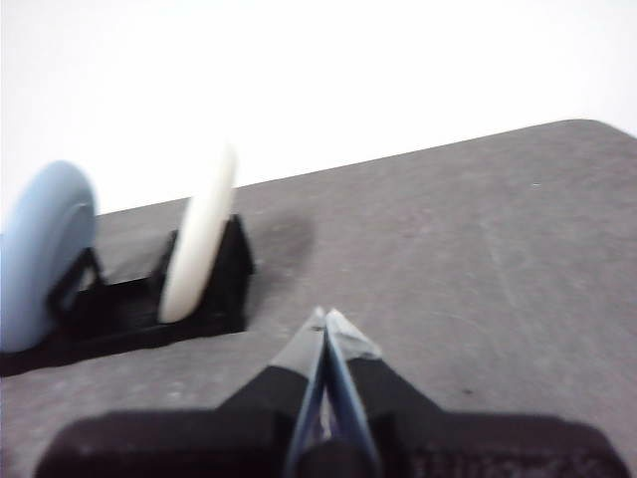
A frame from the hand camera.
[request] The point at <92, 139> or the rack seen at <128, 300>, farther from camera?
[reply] The point at <92, 139>
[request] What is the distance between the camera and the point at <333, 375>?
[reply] 10.7 centimeters
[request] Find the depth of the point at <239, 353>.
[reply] 42.5 centimeters
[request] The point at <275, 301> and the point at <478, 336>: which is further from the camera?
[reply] The point at <275, 301>
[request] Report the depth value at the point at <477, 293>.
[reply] 43.2 centimeters
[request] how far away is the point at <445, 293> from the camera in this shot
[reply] 44.1 centimeters
